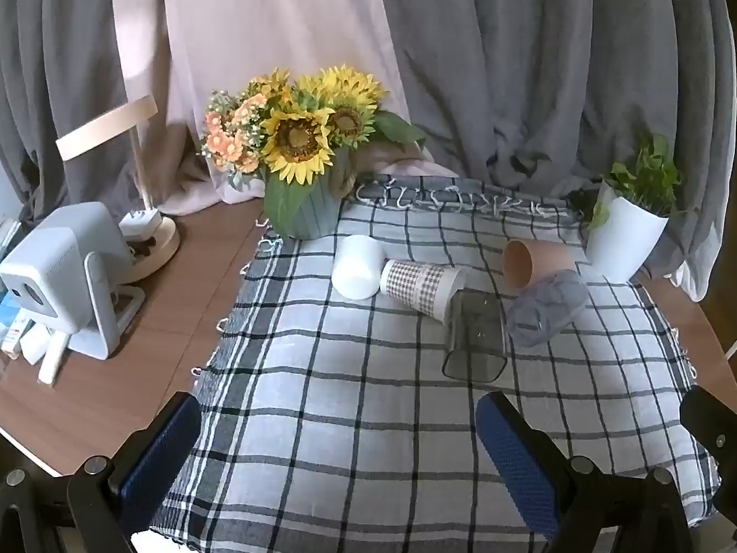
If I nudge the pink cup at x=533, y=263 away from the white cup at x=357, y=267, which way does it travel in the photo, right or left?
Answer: right
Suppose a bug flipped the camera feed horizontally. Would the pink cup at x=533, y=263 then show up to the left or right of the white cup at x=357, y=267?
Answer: left
